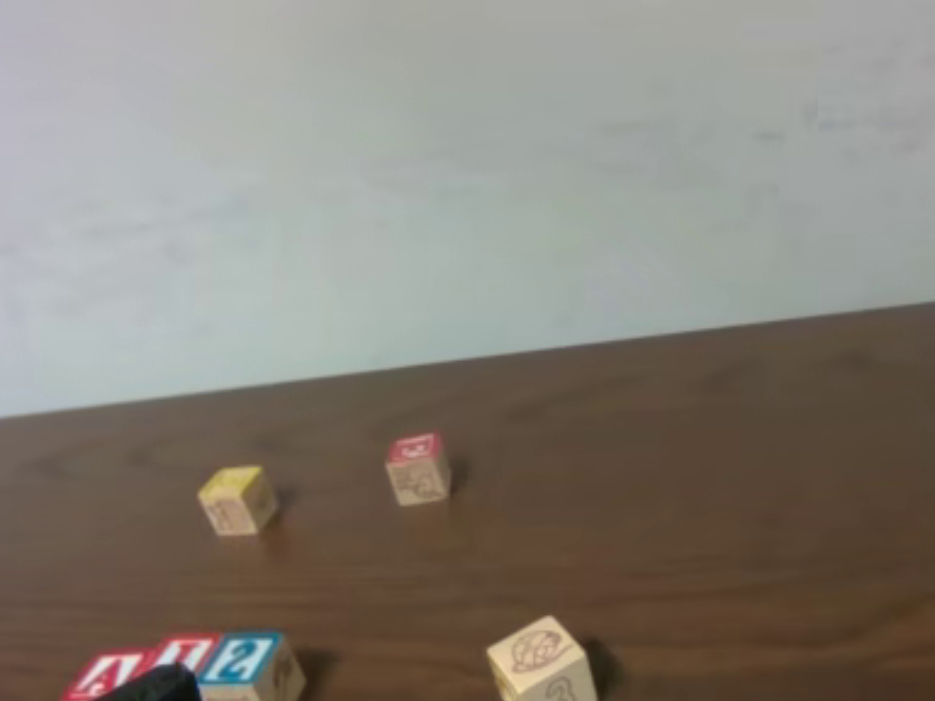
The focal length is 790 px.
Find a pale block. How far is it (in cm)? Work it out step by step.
Position in the image: (539, 658)
Edge pixels: (504, 700), (583, 652)
Span in the image = √((583 - 504)² + (700 - 652)²) = 92 px
Real span ≈ 3.5 cm
Depth = focal length × real span / span in the image = 790 × 3.5 / 92 = 30.1 cm
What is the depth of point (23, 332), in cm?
71.0
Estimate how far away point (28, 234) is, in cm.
66.2
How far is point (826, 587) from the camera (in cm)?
35.1
